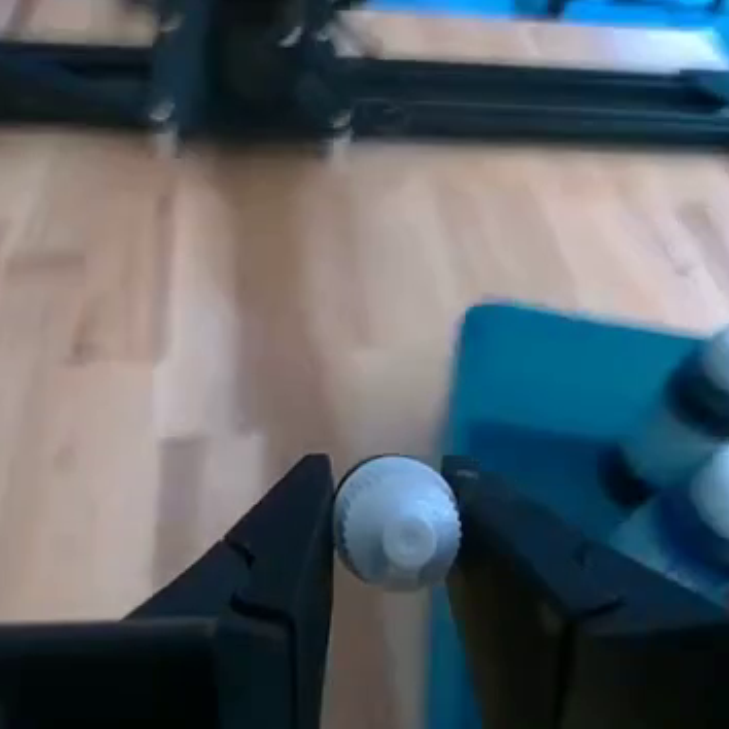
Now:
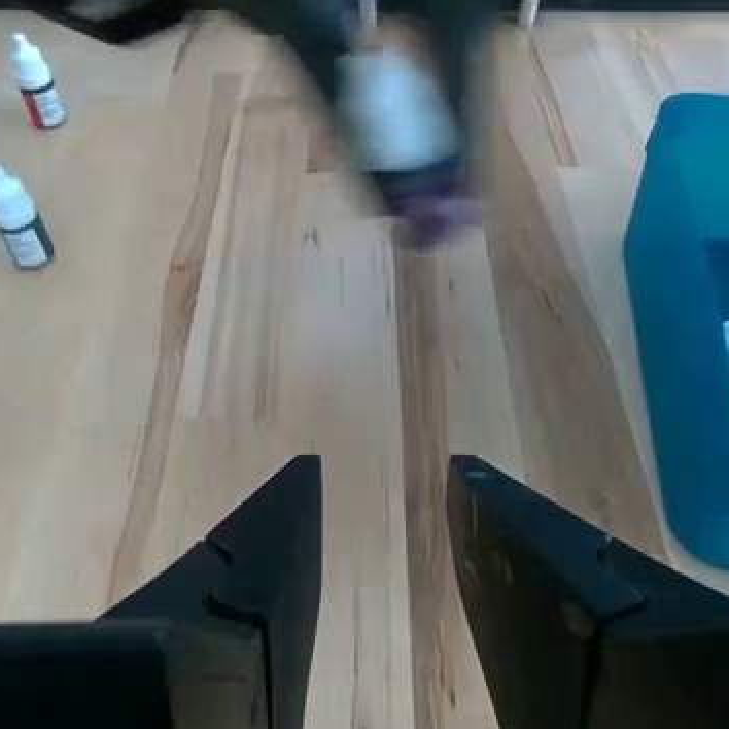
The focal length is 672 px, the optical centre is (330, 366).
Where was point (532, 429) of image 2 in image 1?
hidden
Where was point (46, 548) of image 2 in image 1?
out of view
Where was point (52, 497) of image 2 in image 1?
out of view
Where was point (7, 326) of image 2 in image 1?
out of view
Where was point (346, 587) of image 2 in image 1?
out of view
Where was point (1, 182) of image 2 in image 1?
out of view
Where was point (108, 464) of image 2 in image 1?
out of view
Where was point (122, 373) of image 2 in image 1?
out of view
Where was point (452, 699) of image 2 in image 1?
out of view
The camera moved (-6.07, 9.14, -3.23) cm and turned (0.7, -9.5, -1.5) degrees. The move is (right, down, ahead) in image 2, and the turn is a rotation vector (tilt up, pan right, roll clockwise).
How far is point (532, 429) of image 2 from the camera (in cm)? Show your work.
Same point in image 1: hidden, so can't triangulate
Estimated depth ≈ 25.4 cm
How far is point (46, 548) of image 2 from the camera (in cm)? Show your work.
Same point in image 1: out of view, so can't triangulate
Estimated depth ≈ 22.7 cm
